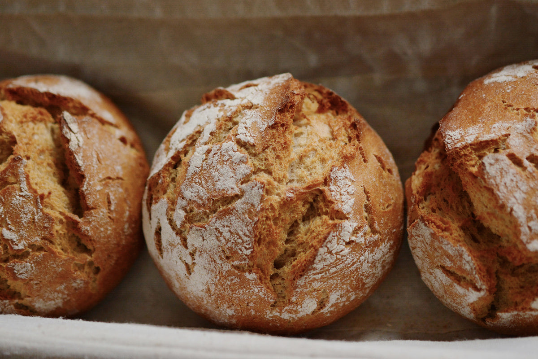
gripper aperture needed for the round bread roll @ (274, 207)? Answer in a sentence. That'd be about 0.110 m.
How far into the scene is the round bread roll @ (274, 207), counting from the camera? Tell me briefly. Roughly 0.221 m.
